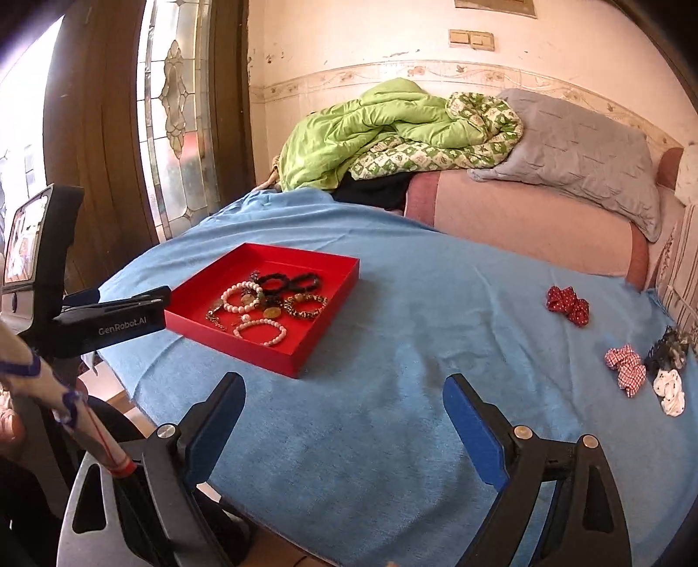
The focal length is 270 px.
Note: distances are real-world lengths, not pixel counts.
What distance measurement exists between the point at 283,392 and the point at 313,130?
2.884ft

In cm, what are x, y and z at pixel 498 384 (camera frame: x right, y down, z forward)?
(17.4, 9.4, 25.5)

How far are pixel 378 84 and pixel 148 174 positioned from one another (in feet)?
3.137

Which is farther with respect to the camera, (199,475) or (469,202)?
(469,202)

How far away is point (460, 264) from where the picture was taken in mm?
506

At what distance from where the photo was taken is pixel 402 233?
25.38 inches

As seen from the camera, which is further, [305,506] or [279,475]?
[279,475]

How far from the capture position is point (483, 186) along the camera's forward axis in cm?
61.2

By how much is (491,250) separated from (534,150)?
0.325 metres

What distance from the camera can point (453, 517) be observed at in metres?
0.140

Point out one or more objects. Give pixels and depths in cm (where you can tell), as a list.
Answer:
- grey pillow [580, 148]
- blue cloth [393, 428]: 21.8 cm
- green quilt [371, 131]: 74.6 cm
- tray [306, 345]: 28.3 cm
- red scrunchie [567, 305]: 33.0 cm
- pink couch [524, 218]: 57.0 cm

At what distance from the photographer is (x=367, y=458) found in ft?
0.638

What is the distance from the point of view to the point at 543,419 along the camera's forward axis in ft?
0.666

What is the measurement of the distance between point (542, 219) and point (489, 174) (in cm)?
18.9

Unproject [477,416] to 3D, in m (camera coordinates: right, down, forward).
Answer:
(0.048, 0.042, 0.082)

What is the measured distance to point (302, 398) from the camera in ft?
0.812

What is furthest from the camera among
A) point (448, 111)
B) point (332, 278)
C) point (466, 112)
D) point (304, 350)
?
point (448, 111)

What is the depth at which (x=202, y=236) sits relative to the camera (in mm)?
604
